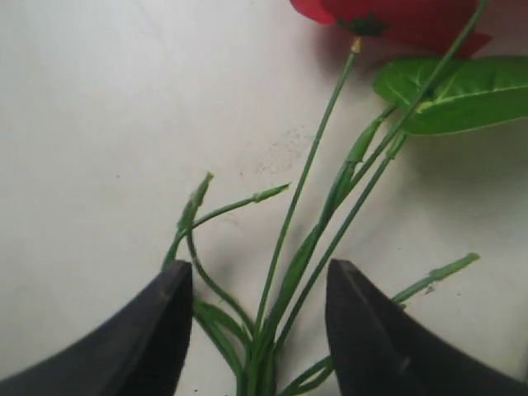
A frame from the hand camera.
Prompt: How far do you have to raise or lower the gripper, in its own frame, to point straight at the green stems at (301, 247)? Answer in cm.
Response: 3.7 cm down

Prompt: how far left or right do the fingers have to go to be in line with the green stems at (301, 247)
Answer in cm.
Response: 2.2 cm right

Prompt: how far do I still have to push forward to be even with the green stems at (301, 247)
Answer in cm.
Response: ~8.6 cm

